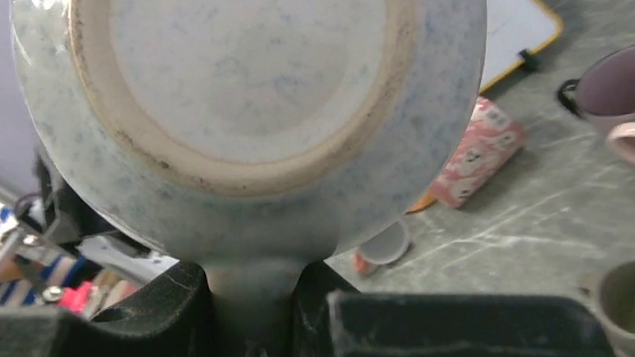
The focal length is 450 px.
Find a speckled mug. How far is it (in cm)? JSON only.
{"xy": [251, 75], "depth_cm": 8.2}
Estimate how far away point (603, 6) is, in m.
0.60
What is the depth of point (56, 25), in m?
0.08
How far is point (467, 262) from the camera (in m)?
0.50
